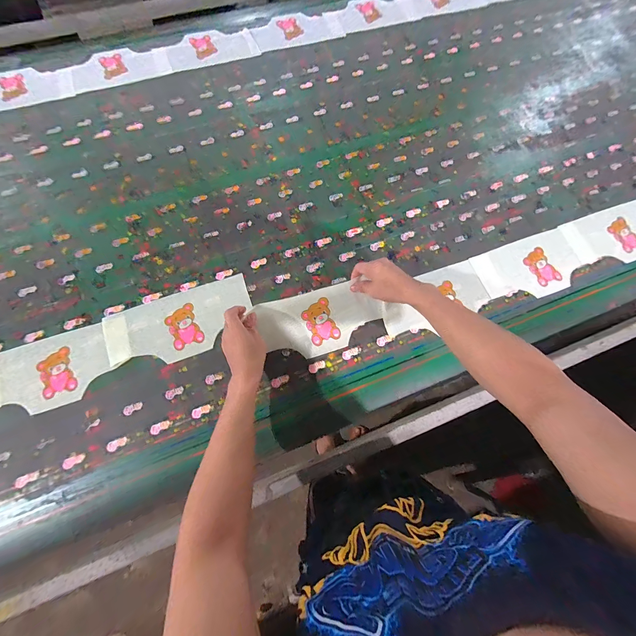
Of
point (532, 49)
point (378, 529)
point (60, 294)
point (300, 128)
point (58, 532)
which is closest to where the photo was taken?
point (378, 529)

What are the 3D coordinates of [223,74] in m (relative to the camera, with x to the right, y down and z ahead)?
(-0.256, -0.658, 0.759)

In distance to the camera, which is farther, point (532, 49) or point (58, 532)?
point (532, 49)

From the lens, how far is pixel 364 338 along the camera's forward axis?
1.887 ft

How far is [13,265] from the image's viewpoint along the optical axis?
0.591m

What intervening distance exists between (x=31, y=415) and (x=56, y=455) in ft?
0.299

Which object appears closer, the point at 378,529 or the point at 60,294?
the point at 378,529

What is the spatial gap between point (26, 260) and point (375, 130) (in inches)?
33.47

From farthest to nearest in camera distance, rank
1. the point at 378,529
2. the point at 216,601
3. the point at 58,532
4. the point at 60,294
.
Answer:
the point at 60,294 → the point at 58,532 → the point at 378,529 → the point at 216,601

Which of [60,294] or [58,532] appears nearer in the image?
[58,532]

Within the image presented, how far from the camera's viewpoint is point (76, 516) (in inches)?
18.73

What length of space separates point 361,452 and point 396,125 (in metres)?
0.783

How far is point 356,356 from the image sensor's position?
1.859 ft

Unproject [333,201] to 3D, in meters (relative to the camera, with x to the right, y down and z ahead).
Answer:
(0.037, -0.274, 0.660)

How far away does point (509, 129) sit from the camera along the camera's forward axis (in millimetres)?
740

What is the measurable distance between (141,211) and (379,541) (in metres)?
0.756

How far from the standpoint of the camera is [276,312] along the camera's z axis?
1.798 feet

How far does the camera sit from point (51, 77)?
72.9cm

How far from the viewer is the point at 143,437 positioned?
1.682 ft

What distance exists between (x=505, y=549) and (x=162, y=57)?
3.934 ft

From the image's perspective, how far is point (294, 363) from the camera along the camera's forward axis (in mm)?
557

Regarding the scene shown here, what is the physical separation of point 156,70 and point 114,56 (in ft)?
0.415

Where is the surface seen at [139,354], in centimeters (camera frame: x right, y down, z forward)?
(-35.0, 7.1, 55.3)
